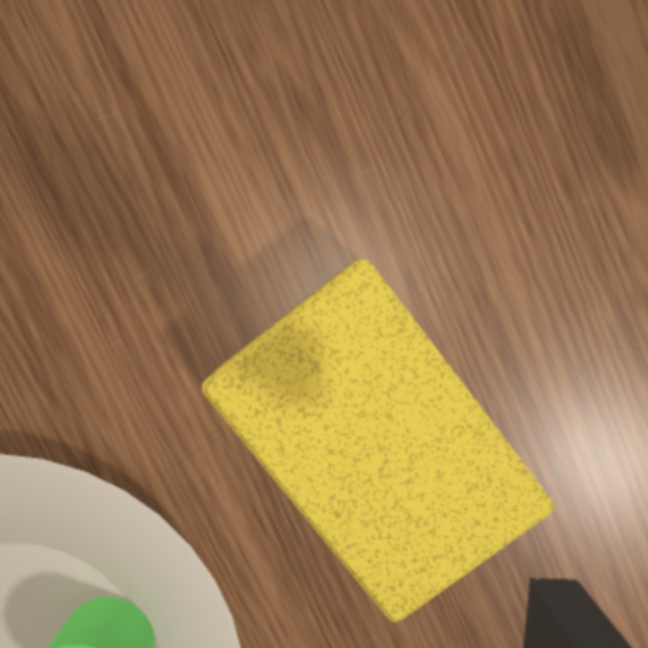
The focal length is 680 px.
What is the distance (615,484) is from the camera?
0.250 meters

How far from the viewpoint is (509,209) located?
241 millimetres

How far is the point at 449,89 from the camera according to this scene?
23.7 centimetres

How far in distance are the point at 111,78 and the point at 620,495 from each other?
9.35 inches

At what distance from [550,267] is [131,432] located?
0.539 ft

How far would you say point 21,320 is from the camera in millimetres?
247

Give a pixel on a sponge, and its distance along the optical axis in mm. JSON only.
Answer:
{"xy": [376, 441], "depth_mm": 212}

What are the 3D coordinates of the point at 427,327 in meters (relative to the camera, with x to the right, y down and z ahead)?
(0.038, 0.002, 0.245)

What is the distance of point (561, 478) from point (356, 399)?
0.095 meters

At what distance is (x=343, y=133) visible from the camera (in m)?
0.239

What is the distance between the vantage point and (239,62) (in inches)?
9.34

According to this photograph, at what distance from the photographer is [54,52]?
0.238 metres

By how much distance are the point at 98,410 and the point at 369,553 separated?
11.2 centimetres

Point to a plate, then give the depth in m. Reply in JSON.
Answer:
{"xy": [15, 607], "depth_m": 0.254}

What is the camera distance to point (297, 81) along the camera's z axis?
23.7 centimetres

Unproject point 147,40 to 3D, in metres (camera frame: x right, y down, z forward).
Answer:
(-0.060, -0.097, 0.237)
